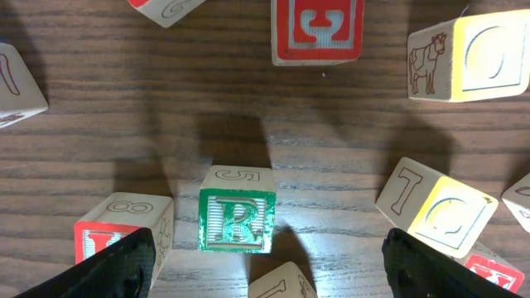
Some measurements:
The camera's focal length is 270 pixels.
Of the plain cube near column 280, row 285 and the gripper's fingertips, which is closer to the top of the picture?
the gripper's fingertips

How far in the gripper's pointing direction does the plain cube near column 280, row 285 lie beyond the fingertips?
1.8cm

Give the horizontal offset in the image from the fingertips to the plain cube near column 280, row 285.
right by 0.7cm

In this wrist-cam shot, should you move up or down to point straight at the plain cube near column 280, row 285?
down

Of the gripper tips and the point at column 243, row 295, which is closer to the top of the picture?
the gripper tips

